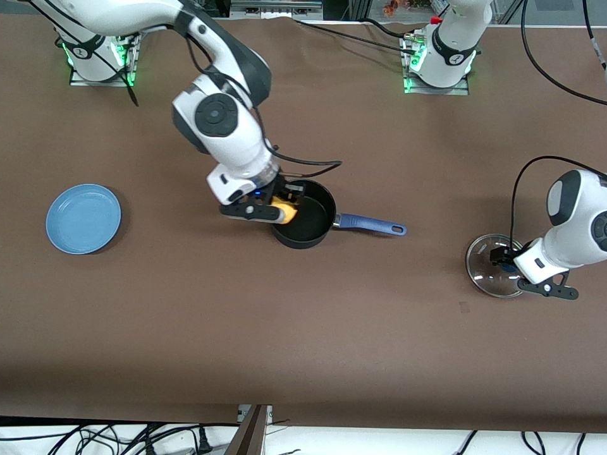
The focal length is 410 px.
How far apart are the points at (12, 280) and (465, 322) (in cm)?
115.5
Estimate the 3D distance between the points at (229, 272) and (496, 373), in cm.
69.2
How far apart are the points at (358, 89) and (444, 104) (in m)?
0.257
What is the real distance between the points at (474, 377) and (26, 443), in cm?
106.1
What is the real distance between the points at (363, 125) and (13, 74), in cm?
107.7
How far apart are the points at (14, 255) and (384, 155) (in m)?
1.044
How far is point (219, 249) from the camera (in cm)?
108.9
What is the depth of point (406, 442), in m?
0.948
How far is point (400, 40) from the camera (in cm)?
130.2
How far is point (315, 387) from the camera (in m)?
0.980
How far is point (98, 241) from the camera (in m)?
1.090
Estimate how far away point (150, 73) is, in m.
1.266
